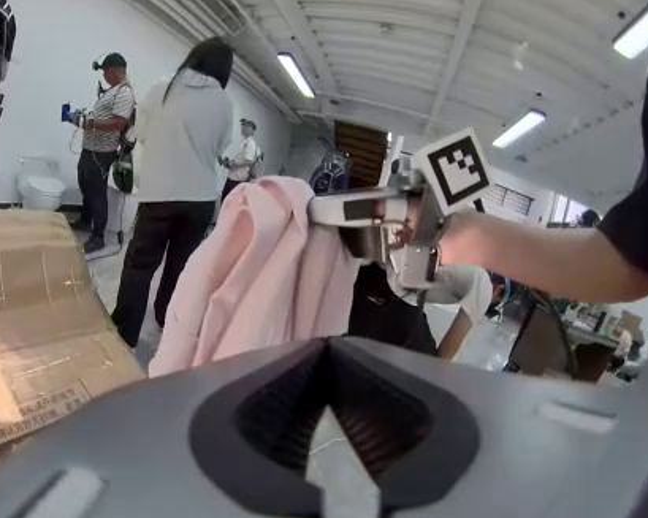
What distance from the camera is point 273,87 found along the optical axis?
3.437m

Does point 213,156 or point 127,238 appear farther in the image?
point 127,238

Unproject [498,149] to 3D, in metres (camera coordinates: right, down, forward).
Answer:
(2.874, -1.701, 3.113)

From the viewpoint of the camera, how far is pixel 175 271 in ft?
3.675

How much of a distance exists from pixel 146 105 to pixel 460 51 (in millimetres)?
2437

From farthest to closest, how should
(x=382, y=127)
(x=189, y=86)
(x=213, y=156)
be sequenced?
(x=382, y=127), (x=213, y=156), (x=189, y=86)

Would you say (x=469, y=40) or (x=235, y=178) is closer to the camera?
(x=469, y=40)

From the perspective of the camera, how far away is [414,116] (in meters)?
3.327

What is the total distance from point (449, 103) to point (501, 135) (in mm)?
843

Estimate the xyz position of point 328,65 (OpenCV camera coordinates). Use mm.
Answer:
(75, -2660, 2640)

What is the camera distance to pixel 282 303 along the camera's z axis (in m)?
0.217

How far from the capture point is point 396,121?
11.665ft

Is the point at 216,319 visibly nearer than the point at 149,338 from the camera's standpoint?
Yes

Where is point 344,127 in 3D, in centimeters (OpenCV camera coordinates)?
(42.3, -261.6, 427.4)

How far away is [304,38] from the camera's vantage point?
6.560ft

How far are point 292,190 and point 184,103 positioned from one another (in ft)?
3.091

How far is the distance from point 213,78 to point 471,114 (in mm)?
3423

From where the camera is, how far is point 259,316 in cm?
20.4

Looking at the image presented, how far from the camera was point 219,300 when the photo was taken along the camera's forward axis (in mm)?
198

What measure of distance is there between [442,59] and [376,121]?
189.1cm

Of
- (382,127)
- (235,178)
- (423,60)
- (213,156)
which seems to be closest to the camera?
(213,156)

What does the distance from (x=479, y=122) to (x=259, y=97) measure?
3.647m

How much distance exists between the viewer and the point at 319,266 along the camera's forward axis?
0.796 feet
